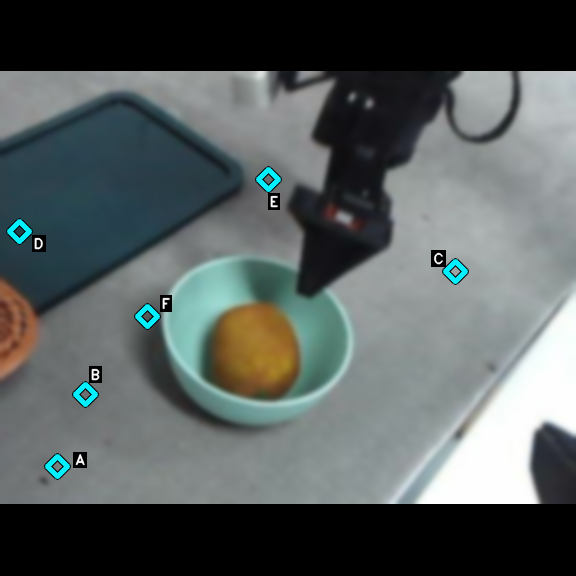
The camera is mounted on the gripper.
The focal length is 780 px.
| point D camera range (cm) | 57.8 |
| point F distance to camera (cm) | 55.1 |
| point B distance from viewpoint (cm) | 49.5 |
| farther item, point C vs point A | point C |
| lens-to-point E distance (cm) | 68.3 |
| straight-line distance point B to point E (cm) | 27.2 |
